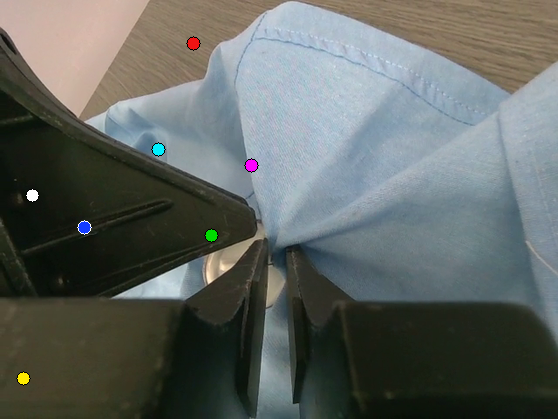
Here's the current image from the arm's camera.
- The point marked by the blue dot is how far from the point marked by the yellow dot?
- Best guess: 10 cm.
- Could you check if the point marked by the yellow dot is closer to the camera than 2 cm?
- Nope
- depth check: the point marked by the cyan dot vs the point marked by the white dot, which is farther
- It's the point marked by the cyan dot.
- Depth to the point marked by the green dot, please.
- Maybe 13 cm.
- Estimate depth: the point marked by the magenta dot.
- 15 cm, roughly.
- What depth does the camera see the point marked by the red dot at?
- Maybe 27 cm.
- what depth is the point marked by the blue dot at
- 12 cm, roughly.
